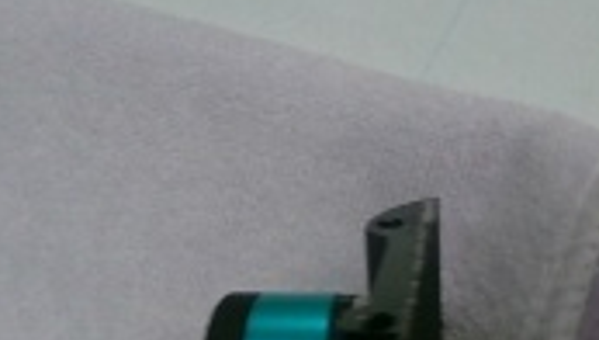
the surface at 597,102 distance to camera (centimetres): 12
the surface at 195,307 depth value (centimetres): 11
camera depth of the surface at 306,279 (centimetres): 11
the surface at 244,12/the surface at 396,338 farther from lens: surface at 244,12
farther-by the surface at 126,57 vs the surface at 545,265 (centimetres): 6
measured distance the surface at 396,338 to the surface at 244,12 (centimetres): 10
